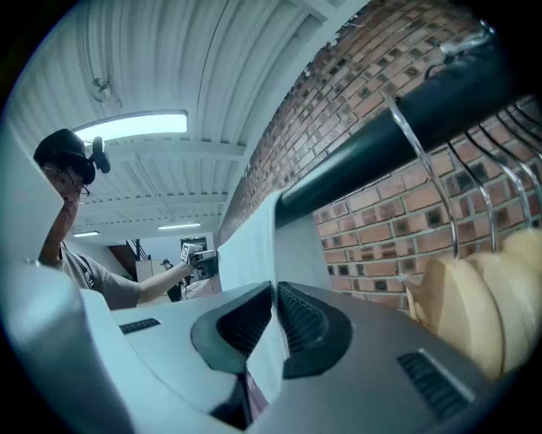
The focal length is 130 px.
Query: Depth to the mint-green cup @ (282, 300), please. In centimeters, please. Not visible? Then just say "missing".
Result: missing
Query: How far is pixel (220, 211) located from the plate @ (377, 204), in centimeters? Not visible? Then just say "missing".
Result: missing
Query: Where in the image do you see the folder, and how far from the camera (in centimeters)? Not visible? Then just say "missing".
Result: missing
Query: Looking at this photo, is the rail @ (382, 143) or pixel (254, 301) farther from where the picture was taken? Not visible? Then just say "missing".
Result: pixel (254, 301)
